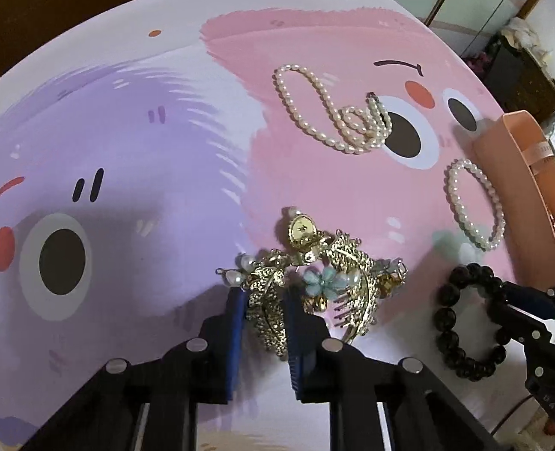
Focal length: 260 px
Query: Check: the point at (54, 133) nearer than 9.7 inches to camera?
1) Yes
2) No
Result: 1) Yes
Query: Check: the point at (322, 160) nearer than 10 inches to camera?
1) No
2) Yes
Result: 2) Yes
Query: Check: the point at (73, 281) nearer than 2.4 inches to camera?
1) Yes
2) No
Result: 2) No
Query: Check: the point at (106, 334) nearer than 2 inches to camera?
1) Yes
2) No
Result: 2) No
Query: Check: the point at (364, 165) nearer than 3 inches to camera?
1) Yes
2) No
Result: 2) No
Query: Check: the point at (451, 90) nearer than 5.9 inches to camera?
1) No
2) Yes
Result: 1) No
